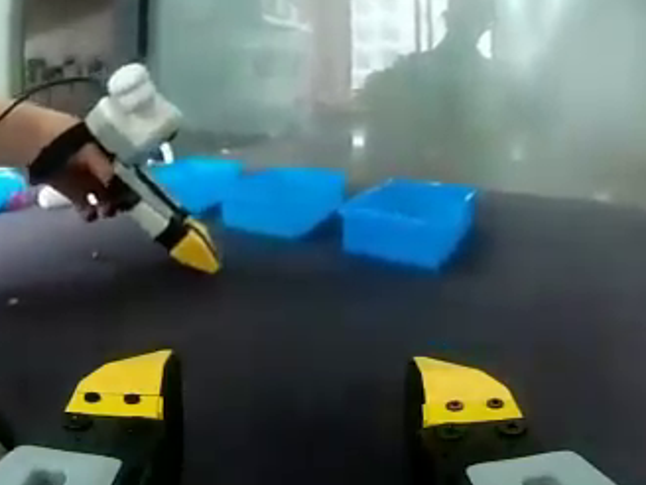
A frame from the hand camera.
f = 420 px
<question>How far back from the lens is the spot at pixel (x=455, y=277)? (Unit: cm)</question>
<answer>About 39.1 centimetres</answer>
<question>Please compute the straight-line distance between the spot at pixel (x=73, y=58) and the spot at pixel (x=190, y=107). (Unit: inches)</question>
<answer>About 27.1 inches</answer>
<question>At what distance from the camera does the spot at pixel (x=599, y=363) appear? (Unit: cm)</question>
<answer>About 24.3 centimetres</answer>
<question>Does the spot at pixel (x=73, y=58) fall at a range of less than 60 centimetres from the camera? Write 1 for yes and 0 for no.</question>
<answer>0</answer>
